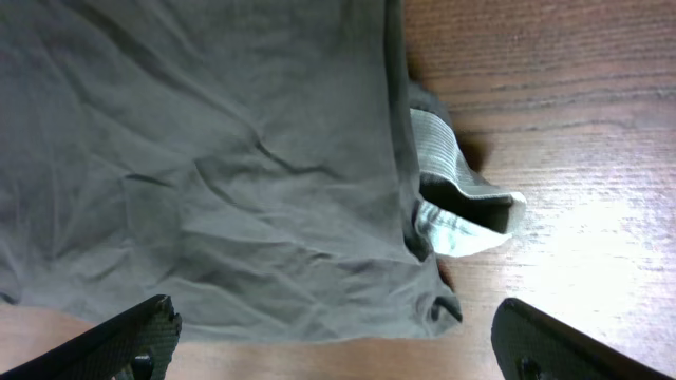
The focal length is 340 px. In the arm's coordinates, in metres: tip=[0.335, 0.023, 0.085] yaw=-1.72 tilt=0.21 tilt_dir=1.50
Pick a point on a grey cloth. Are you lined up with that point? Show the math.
Grey cloth: at (209, 172)
Spot straight below the gripper: (373, 180)
Gap right in the picture ≈ -0.095 m
Gap up in the picture ≈ -0.005 m (measured parallel to the ground, though from here the point appears above the landing spot)
Picture right, in the arm's axes = (cos(yaw), sin(yaw)) = (cos(-1.72), sin(-1.72)) = (-0.149, -0.989)
Picture up, in the arm's axes = (-sin(yaw), cos(yaw)) = (0.989, -0.149)
Move = gap right × picture right + gap up × picture up = -0.095 × (-0.149, -0.989) + (-0.005) × (0.989, -0.149) = (0.009, 0.095) m
New position = tip + move = (0.335, 0.023) + (0.009, 0.095) = (0.344, 0.118) m
Length of the move = √(0.009² + 0.095²) = 0.095 m
Lined up (within 0.02 m)? 0.095 ≥ 0.02, so no
